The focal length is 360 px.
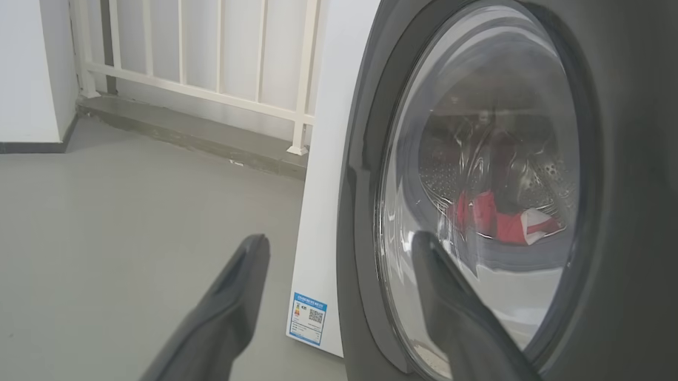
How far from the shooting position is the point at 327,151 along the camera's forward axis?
21.45 inches

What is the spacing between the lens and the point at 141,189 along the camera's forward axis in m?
1.26

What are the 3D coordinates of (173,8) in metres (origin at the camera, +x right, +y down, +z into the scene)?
(-0.633, -0.698, 1.403)

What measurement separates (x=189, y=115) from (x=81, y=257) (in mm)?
900

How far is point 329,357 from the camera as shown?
713 millimetres

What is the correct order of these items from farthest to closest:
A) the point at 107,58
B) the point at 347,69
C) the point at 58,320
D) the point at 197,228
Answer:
the point at 107,58
the point at 197,228
the point at 58,320
the point at 347,69

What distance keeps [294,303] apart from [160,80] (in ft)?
4.06

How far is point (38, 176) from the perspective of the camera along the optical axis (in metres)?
1.24

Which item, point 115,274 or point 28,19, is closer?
point 115,274

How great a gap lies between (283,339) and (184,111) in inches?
49.19

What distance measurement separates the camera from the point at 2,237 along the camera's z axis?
0.90 m

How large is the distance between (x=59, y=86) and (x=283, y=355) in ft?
4.61

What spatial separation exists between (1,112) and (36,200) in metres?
0.48

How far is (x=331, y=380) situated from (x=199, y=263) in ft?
1.56

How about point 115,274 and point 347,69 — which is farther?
point 115,274

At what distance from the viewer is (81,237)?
37.69 inches

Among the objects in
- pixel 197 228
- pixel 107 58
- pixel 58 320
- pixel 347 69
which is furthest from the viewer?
pixel 107 58

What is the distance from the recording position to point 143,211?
3.743ft

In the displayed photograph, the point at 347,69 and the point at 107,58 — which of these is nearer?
the point at 347,69

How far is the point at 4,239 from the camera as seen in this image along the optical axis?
89.8 centimetres

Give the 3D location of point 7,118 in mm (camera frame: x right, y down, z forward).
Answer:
(-1231, -269, 1306)

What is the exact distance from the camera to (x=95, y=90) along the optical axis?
5.278ft

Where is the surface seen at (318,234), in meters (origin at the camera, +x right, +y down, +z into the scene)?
(-0.033, 0.076, 0.604)
